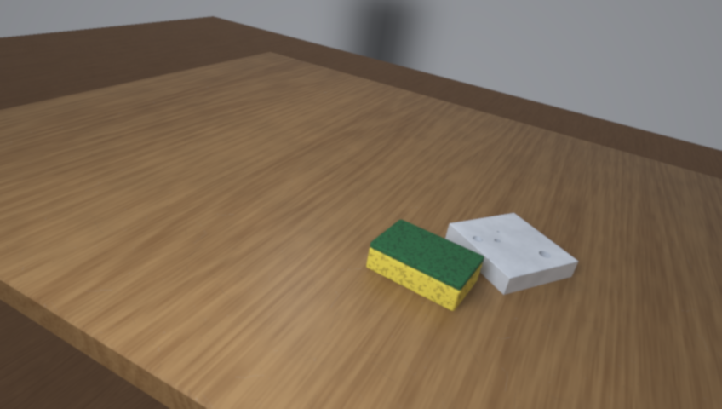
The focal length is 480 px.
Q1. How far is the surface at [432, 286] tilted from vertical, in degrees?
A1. Around 0°

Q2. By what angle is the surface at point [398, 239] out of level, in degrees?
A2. Around 0°

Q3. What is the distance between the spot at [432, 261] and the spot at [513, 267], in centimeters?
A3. Around 9.1cm

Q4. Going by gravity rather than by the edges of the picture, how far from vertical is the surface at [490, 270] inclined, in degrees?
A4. Around 0°

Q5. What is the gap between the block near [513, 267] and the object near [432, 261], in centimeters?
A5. Around 1.3cm

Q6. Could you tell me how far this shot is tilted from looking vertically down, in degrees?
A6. Around 61°

